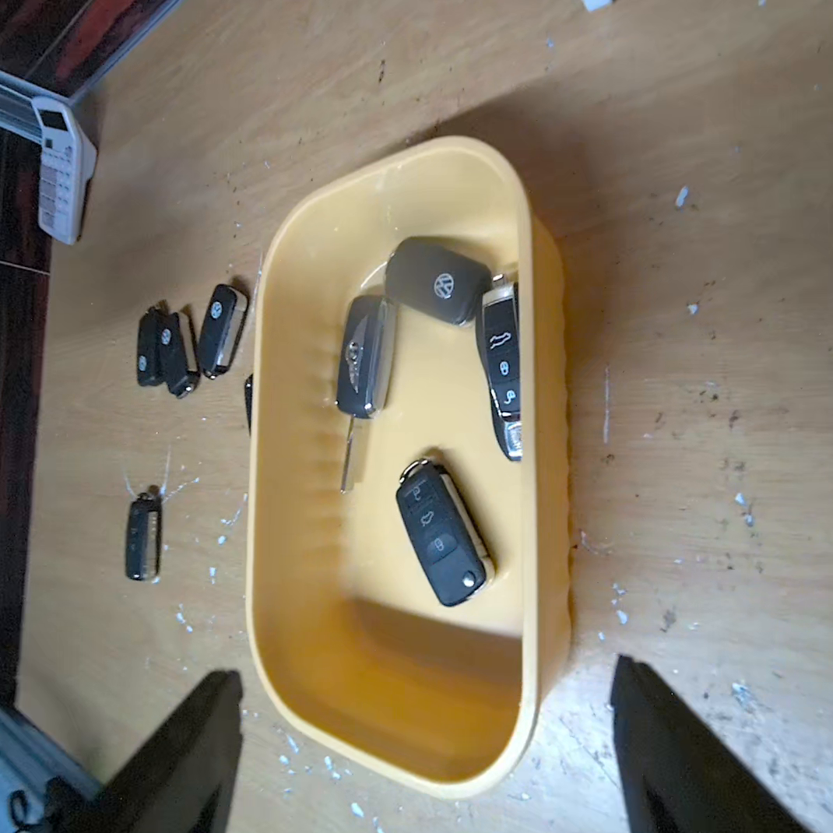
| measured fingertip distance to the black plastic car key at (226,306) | 360 mm |
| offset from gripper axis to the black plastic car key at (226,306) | left 148 mm, down 33 mm |
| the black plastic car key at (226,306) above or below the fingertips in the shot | above |
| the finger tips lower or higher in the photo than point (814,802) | higher |
